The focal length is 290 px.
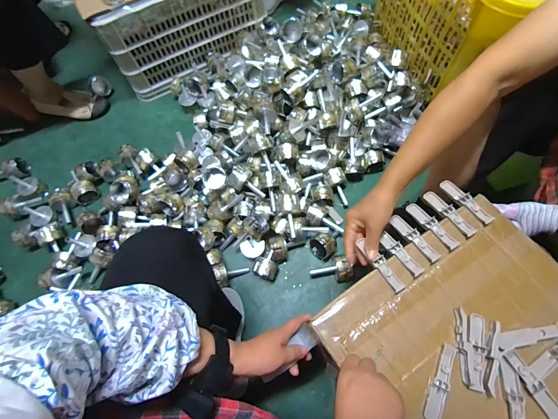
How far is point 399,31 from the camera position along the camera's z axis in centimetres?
92.7

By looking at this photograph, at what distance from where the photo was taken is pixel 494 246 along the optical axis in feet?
1.58

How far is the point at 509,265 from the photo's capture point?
0.47 meters

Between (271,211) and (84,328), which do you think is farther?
(271,211)

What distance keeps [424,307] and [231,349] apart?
295 mm

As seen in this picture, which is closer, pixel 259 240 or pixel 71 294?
pixel 71 294

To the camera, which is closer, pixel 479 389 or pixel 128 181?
pixel 479 389

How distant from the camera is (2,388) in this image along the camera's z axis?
0.20m

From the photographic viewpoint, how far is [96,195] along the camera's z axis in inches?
34.80

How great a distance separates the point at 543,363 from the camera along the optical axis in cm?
41.3

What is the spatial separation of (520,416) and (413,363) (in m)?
0.14

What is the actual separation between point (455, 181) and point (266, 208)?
442 mm

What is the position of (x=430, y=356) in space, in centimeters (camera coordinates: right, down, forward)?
(21.8, 21.1, 42.0)

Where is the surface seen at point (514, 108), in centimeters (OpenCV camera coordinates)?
(38.4, -16.4, 47.6)

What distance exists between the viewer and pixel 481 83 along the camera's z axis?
41.7 centimetres

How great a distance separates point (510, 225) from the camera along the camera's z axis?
1.588 feet

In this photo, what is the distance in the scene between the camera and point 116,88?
1052mm

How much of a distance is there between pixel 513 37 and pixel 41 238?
1.09 m

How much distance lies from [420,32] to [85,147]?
43.31 inches

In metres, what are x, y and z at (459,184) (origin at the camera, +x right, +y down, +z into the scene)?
(0.379, -0.053, 0.616)

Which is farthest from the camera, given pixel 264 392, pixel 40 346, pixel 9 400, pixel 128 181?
pixel 128 181

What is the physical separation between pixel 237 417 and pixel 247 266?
39.8 cm

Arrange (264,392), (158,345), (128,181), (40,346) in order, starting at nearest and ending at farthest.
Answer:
(40,346) < (158,345) < (264,392) < (128,181)
